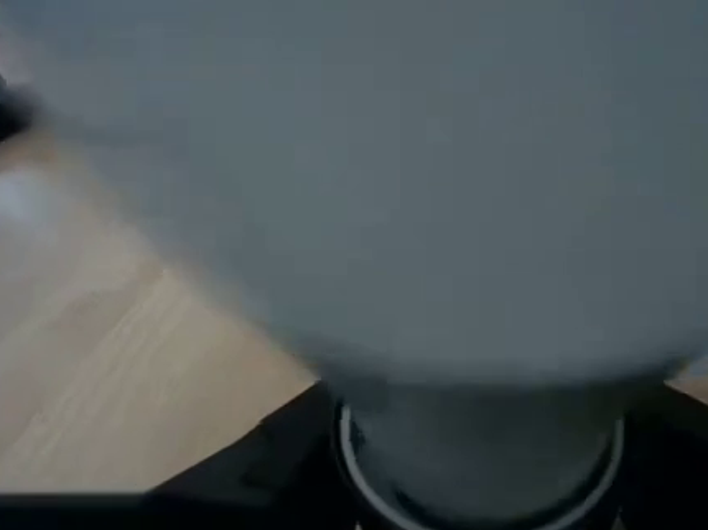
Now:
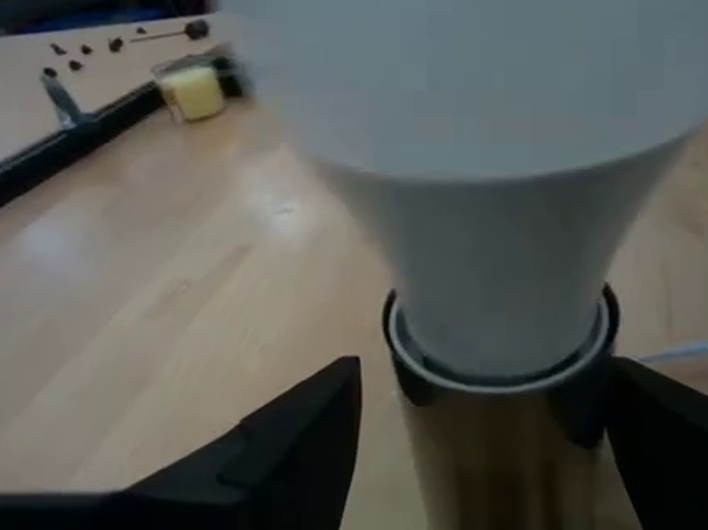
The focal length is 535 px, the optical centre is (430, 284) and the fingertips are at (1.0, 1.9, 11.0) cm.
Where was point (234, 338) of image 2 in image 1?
[142, 365]
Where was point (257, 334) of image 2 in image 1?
[166, 364]
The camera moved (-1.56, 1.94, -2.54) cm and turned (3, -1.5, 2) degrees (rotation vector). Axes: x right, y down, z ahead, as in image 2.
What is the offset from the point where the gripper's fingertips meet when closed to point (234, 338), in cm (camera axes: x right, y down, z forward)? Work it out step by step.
Match in image 1: (142, 365)
Lens distortion: small
Without the rotation = (142, 365) rotated by (-3, 1.5, -2) degrees = (161, 402)
Parallax in x = 161 - 234 = -73 px
Pixels from centre = 161 - 430 = -269 px
Depth = (focal length · move right - pixels from centre · move ahead) / parallax = (535 · (-1.56) - (-269) · (-2.54)) / (-73) = (-834.6 - 683.26) / (-73) = -1517.86 / (-73) = 20.8 cm
Right of the camera = (x - centre x) · depth / focal length = (234 - 430) · 20.8 / 535 = -7.6 cm
Down from the camera = (y - centre y) · depth / focal length = (338 - 284) · 20.8 / 535 = 2.1 cm
From the fingertips = (right, down, depth) - fingertips = (-7.6, 2.1, 20.8) - (1.0, 1.9, 11.0) = (-8.6, 0.2, 9.8) cm
Would closing now pinch that exact spot? no
